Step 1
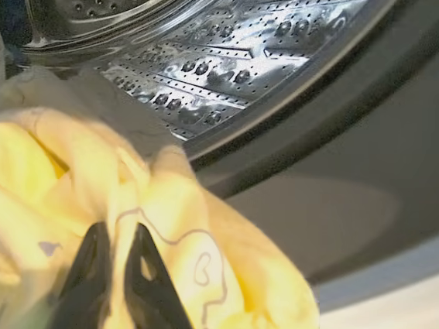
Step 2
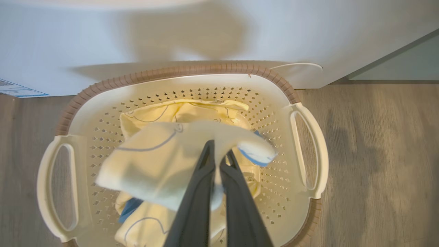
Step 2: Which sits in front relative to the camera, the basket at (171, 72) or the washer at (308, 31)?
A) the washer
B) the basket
A
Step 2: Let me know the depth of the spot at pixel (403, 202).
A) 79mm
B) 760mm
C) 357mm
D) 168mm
C
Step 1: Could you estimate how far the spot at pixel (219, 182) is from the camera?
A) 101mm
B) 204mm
B
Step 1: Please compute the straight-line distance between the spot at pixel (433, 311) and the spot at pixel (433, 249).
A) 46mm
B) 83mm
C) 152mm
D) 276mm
A
